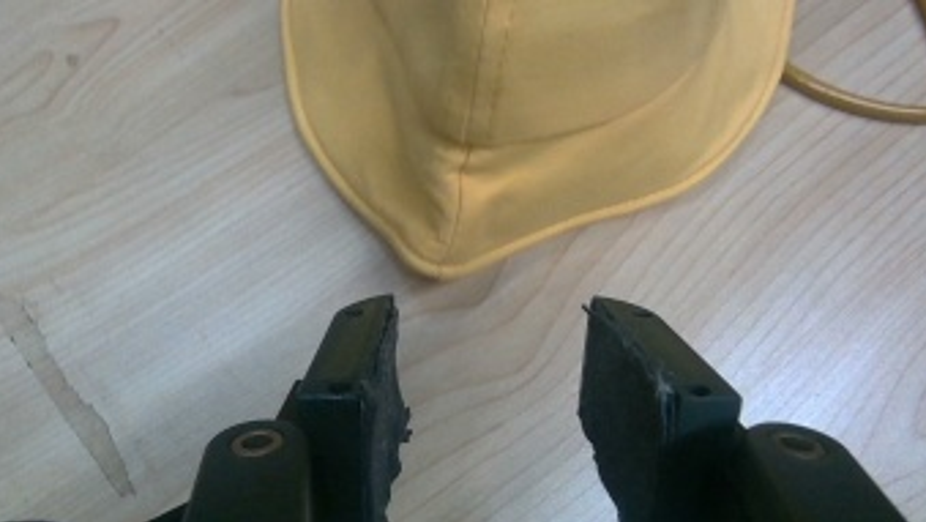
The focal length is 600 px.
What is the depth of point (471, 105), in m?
0.140
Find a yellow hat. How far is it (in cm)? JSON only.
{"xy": [514, 110], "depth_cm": 14.1}
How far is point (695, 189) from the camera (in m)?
0.200
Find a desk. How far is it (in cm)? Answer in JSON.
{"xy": [105, 274], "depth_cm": 19.0}
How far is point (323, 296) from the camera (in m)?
0.190
